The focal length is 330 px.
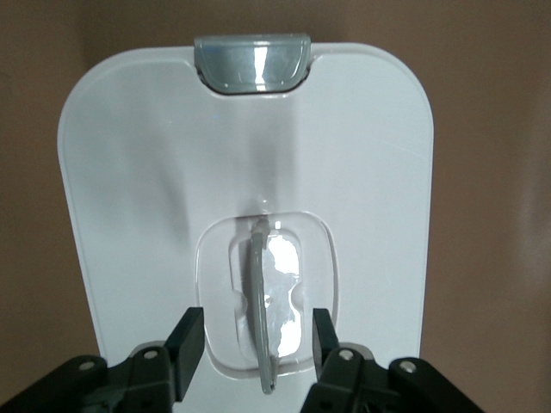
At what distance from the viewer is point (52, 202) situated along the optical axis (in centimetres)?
33.8

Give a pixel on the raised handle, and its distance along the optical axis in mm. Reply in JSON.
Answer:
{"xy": [260, 301], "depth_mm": 211}

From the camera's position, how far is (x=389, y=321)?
25.4 centimetres

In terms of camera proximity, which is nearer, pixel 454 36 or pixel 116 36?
pixel 116 36

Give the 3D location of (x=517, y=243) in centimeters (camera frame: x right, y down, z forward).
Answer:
(31.4, 4.3, 43.3)

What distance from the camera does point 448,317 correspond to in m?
0.449

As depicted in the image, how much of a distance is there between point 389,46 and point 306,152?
0.220 m

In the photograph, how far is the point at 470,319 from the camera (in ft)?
1.495

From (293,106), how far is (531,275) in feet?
1.467

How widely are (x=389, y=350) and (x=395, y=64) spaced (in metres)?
0.209

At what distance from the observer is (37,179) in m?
0.330

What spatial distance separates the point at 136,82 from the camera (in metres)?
0.181

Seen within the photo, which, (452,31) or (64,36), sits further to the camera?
(452,31)

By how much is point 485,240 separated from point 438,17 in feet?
0.895

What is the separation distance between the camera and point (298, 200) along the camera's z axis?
21.6 centimetres

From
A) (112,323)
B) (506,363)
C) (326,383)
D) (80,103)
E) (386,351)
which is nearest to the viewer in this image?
(326,383)

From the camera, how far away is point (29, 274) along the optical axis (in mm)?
353

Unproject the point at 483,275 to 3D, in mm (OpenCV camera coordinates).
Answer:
(273, 87, 440)
